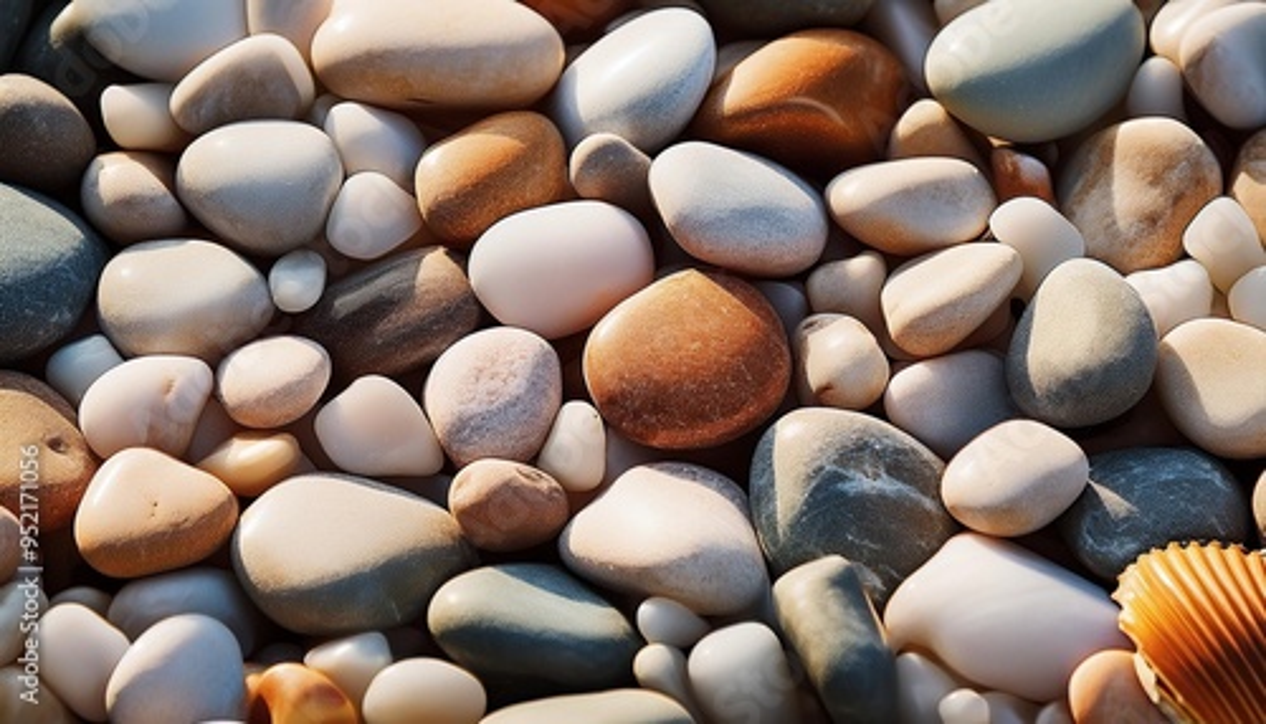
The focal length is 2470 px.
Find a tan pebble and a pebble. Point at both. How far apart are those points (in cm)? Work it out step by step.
Tan pebble: pixel (153, 515), depth ≈ 44.8 cm
Pebble: pixel (1009, 621), depth ≈ 43.6 cm
Offset across the image ≈ 15.4 cm
Depth offset = 44.8 - 43.6 = 1.2 cm
Distance = √(offset across the image² + depth offset²) = √(15.4² + 1.2²) = 15.4 cm
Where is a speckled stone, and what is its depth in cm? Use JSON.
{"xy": [846, 494], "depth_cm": 45.2}
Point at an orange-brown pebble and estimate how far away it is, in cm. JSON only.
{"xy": [808, 102], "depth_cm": 49.3}
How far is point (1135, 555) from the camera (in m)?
0.446
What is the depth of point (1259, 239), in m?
0.483
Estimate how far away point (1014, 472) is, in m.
0.444
